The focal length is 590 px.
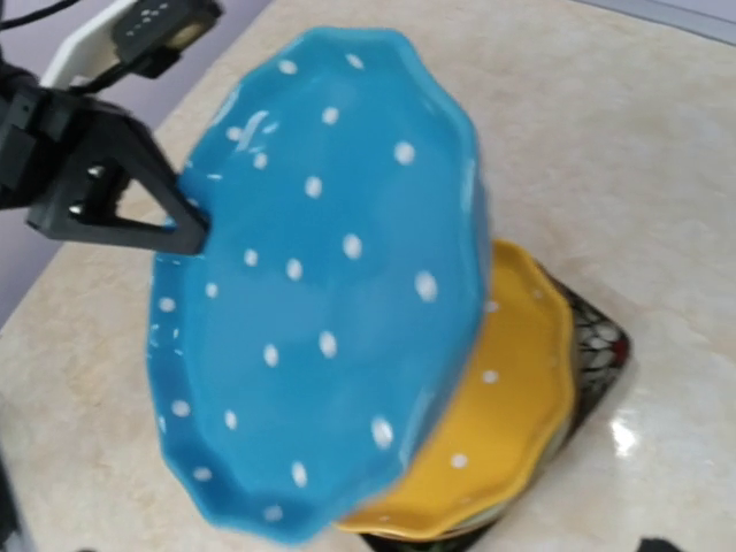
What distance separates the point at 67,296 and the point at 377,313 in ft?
1.843

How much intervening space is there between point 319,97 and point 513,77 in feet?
0.948

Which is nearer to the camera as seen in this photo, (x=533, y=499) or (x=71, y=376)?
(x=533, y=499)

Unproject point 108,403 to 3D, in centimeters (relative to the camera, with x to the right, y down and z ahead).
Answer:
(-24.1, 12.0, 52.5)

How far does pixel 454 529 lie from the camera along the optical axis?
29.0cm

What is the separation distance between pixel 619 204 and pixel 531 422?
16.6cm

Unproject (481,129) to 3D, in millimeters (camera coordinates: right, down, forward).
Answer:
(95, -118, 457)

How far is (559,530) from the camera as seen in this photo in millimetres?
305

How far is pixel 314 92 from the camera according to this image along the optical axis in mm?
235

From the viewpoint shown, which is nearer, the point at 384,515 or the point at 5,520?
the point at 384,515

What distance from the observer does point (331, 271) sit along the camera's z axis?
22.0cm

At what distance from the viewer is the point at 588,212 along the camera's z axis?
0.382 m

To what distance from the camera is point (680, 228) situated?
0.346m

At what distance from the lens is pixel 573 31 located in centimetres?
45.8

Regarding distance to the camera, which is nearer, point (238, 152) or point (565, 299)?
point (238, 152)

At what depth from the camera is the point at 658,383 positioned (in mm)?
314

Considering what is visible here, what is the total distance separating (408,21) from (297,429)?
47.6 cm

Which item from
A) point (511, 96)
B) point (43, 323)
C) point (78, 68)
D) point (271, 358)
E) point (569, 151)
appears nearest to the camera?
point (271, 358)

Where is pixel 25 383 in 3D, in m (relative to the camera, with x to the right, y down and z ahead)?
(-0.384, 0.122, 0.609)

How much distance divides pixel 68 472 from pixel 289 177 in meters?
0.432

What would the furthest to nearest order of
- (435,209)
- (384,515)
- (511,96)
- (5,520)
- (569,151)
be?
(5,520), (511,96), (569,151), (384,515), (435,209)

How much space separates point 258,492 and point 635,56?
41.2 cm

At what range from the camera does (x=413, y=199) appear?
19.4 cm
